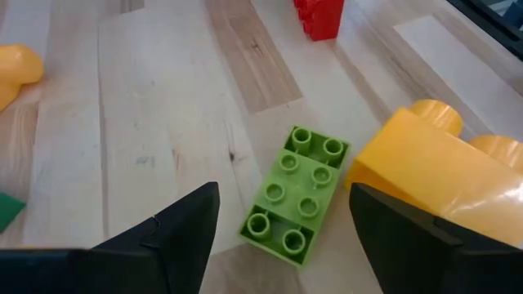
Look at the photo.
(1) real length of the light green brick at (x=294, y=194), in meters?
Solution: 0.06 m.
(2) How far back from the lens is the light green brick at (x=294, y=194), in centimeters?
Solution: 12 cm.
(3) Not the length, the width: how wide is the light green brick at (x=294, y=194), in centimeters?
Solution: 3 cm.
